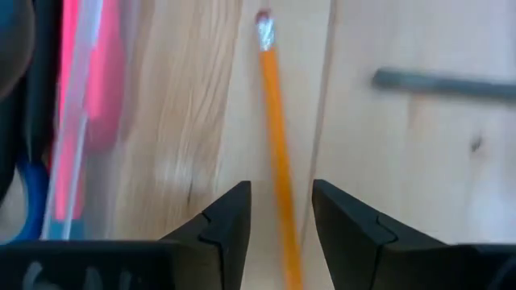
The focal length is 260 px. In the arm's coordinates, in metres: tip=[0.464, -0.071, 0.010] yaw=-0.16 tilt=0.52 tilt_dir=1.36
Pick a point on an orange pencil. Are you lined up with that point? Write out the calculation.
Orange pencil: pixel (277, 153)
Spot straight below the gripper: (281, 193)
Gap right in the picture ≈ -0.002 m
Gap up in the picture ≈ 0.018 m
Picture right, in the arm's axes = (cos(yaw), sin(yaw)) = (cos(-0.16), sin(-0.16)) = (0.987, -0.159)
Picture up, in the arm's axes = (-sin(yaw), cos(yaw)) = (0.159, 0.987)
Move = gap right * picture right + gap up * picture up = -0.002 * (0.987, -0.159) + 0.018 * (0.159, 0.987) = (0.001, 0.018) m
Goal = tip + move = (0.464, -0.071) + (0.001, 0.018) = (0.465, -0.053) m
Length of the move = sqrt(0.001^2 + 0.018^2) = 0.018 m
Lined up (within 0.02 m)? 0.018 < 0.02, so yes
